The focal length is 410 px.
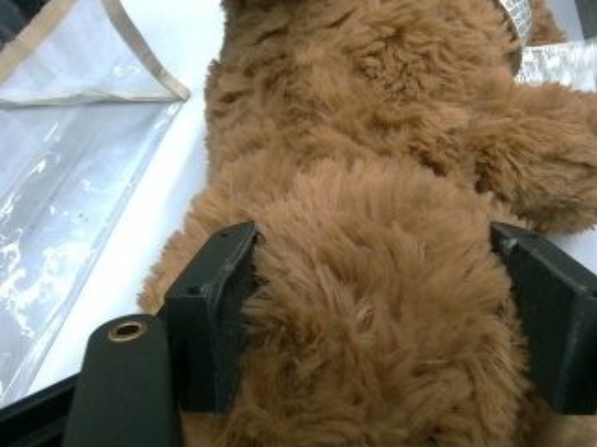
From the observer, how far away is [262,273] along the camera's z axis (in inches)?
3.77

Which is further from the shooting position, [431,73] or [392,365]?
[431,73]

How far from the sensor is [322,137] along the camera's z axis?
14.5 cm

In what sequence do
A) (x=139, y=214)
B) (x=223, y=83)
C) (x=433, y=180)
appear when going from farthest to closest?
(x=139, y=214), (x=223, y=83), (x=433, y=180)

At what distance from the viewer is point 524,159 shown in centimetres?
14.3

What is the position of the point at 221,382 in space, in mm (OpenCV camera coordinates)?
(-14, 30, 77)

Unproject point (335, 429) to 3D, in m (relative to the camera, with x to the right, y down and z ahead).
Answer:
(0.008, 0.043, 0.083)

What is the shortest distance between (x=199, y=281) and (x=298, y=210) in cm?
3.9

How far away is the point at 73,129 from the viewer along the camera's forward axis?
0.344m

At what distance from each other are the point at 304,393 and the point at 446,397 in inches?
1.17

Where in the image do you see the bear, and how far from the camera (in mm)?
(380, 169), 124 mm

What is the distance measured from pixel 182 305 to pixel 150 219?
0.213 m

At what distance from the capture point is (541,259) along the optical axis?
81 millimetres

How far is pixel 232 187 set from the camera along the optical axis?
0.149 meters

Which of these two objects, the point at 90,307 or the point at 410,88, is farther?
the point at 90,307

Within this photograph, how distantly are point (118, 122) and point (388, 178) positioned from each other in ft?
0.932

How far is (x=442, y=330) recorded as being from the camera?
85 millimetres

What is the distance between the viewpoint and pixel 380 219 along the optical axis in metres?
0.101
